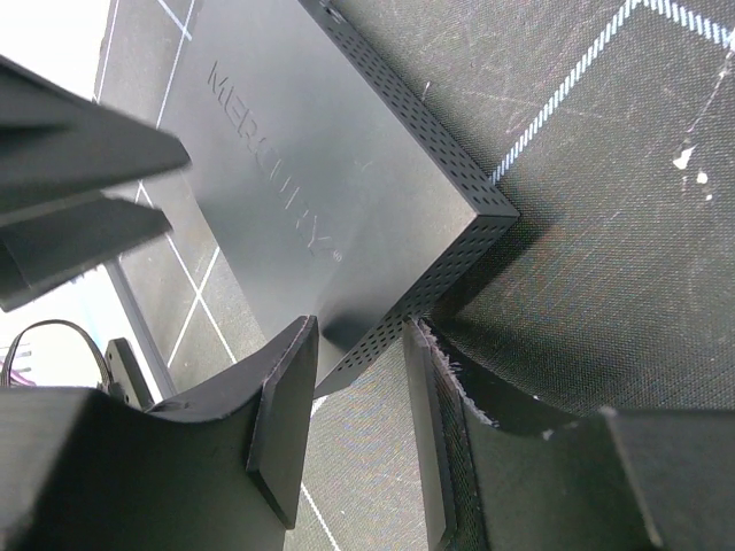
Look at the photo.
From the camera's viewpoint, is the point at (354, 397) closer in than the point at (639, 68)?
Options: Yes | No
No
between the point at (351, 214) and the point at (226, 203) which is further from camera
Options: the point at (226, 203) | the point at (351, 214)
the point at (226, 203)
Compute the depth of the point at (430, 269) in camera coordinates.
Options: 24.9 cm | 50.4 cm | 12.3 cm
12.3 cm
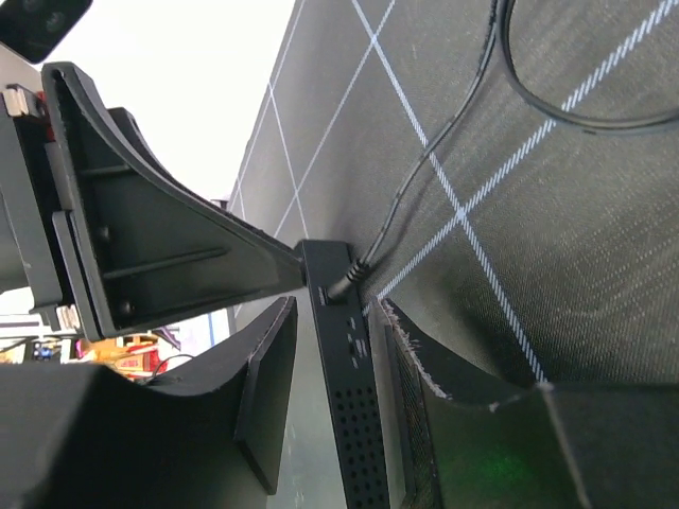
From the camera's viewpoint, is the point at (392, 51) closer in than the point at (593, 47)?
Options: No | Yes
No
between the point at (627, 303) and the point at (433, 203) which is further from camera
Options: the point at (627, 303) | the point at (433, 203)
the point at (433, 203)
Compute the depth of the point at (517, 247) in camera coordinates.
Options: 19.6 cm | 11.9 cm
11.9 cm
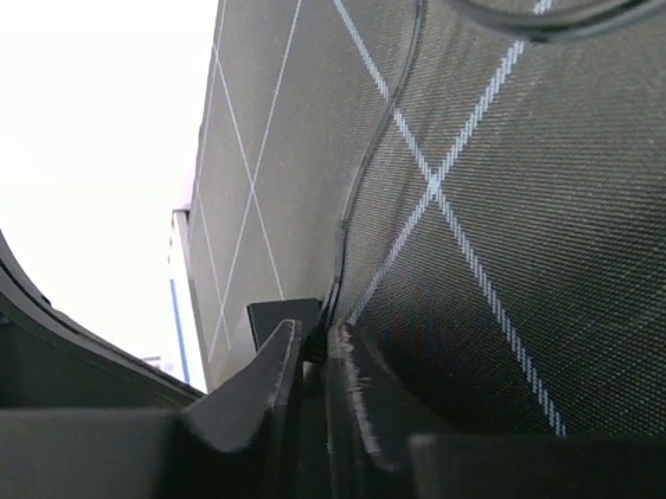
From the camera's viewpoint, is the point at (371, 6) closer in than the point at (474, 332)?
Options: No | Yes
No
between the point at (494, 77) and the point at (127, 168) which is further from camera
Options: the point at (494, 77) | the point at (127, 168)
the point at (127, 168)
Compute the depth of the point at (566, 54) in camera coordinates.
Options: 14.4 cm | 8.4 cm
8.4 cm
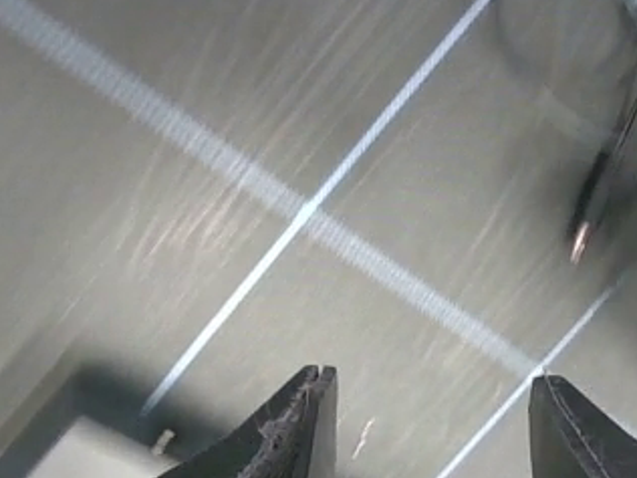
From the camera's viewpoint, is the point at (166, 101) closer in than the point at (246, 426)?
Options: No | Yes
No
Compute the depth of the point at (466, 198) in camera coordinates.
Options: 23.1 cm | 47.9 cm
23.1 cm
